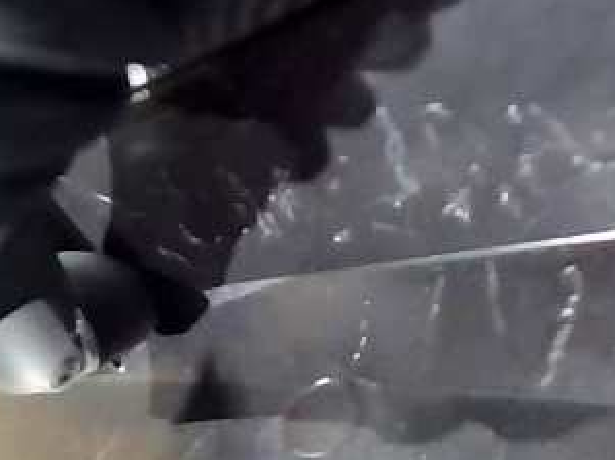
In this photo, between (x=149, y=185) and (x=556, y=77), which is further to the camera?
(x=149, y=185)

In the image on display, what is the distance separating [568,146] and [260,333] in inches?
2.29

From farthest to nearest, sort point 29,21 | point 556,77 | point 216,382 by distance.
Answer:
point 216,382 > point 556,77 > point 29,21

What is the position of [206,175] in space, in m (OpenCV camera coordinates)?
(-0.018, -0.010, 0.121)

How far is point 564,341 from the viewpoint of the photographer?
0.088 metres

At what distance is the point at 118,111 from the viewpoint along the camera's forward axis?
80 millimetres

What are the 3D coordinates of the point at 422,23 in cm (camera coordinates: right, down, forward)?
(1.6, -2.8, 9.8)

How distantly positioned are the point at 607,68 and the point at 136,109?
0.242 ft

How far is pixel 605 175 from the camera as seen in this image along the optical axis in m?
0.097

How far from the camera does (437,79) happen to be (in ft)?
0.329

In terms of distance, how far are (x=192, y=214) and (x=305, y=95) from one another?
0.033 meters

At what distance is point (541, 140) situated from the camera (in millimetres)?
99

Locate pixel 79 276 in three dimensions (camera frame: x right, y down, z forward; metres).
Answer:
(-0.045, 0.009, 0.126)

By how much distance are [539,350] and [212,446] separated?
5.4cm

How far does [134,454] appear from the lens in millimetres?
112

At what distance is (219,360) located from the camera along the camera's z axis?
119 mm

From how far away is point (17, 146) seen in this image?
0.229ft

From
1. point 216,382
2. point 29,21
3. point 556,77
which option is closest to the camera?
point 29,21

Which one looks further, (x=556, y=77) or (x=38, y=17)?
(x=556, y=77)

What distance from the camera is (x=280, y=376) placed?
0.109m

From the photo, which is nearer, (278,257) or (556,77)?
(556,77)
